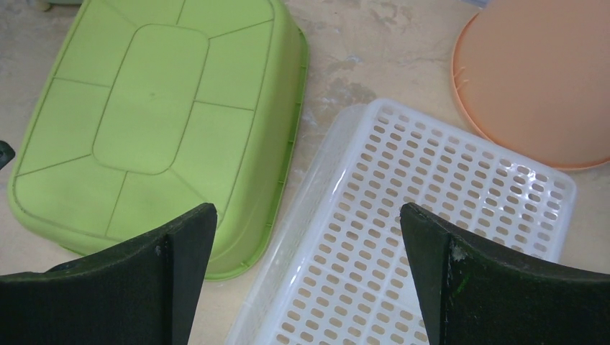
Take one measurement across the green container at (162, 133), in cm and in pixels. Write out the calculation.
True size ≈ 26.6 cm
Edges: (40, 99), (292, 149)
Size in pixels = √((292 - 40)² + (149 - 99)²) = 257 px
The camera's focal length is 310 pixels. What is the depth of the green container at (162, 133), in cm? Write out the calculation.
Depth = focal length × true size / size in pixels = 310 × 26.6 / 257 = 32.1 cm
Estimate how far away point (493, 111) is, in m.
0.33
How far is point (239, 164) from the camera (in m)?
0.29
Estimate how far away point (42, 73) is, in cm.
41.0
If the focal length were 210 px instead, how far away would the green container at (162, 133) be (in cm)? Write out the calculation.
Depth = focal length × true size / size in pixels = 210 × 26.6 / 257 = 21.7 cm
